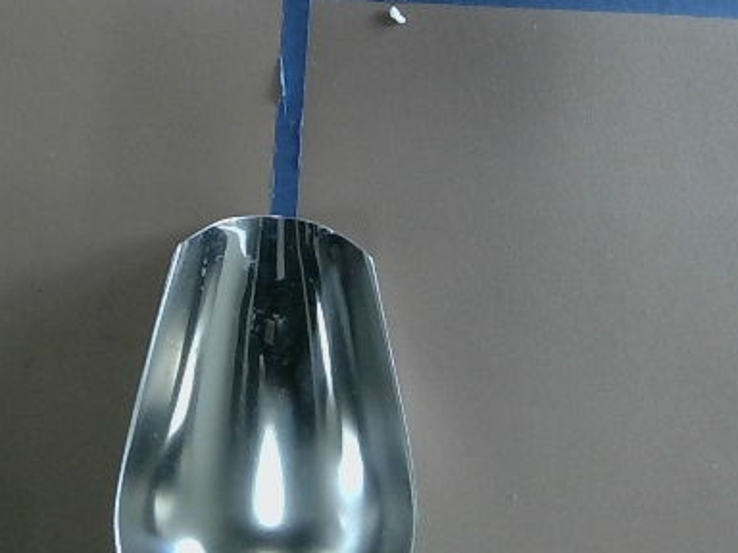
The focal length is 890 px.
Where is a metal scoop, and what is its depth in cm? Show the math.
Location: (268, 494)
Opposite edges: (133, 415), (402, 415)
Size in pixels = 402 - 133 = 269 px
Real size: about 9.2 cm
Distance from the camera = focal length * real size / size in pixels = 890 * 9.2 / 269 = 30.4 cm
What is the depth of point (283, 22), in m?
0.340
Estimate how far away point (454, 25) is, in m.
0.337
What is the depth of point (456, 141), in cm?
33.4
